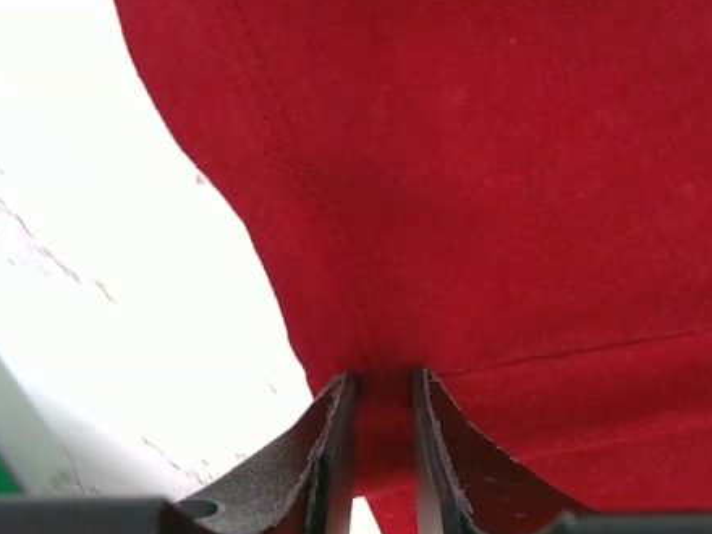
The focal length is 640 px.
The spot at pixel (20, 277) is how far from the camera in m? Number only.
0.174
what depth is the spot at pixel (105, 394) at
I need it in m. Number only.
0.178
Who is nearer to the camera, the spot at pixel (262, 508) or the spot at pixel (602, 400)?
spot at pixel (262, 508)
